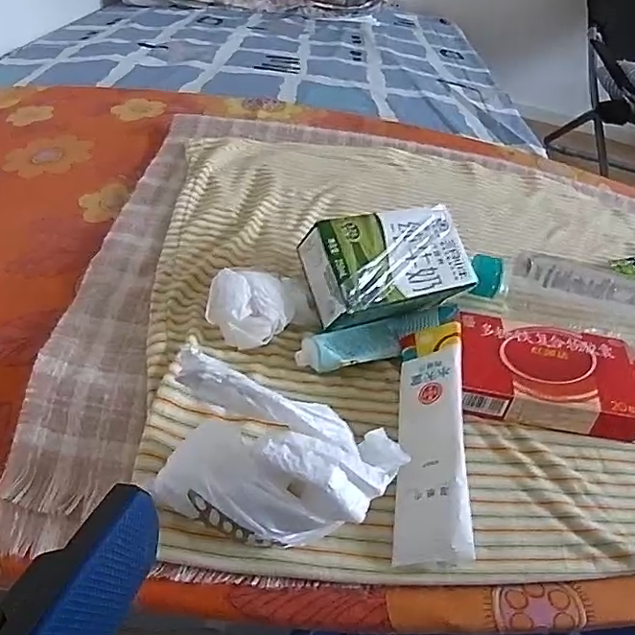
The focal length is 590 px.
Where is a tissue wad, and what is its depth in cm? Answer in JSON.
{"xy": [248, 312], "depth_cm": 35.0}
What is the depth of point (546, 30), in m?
1.815
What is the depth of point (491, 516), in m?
0.311
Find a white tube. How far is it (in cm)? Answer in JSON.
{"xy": [435, 460], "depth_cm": 30.7}
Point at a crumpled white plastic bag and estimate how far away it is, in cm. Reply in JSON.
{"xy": [277, 470], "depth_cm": 24.4}
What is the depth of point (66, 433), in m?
0.286
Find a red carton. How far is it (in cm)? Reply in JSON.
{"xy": [551, 374], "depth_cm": 36.9}
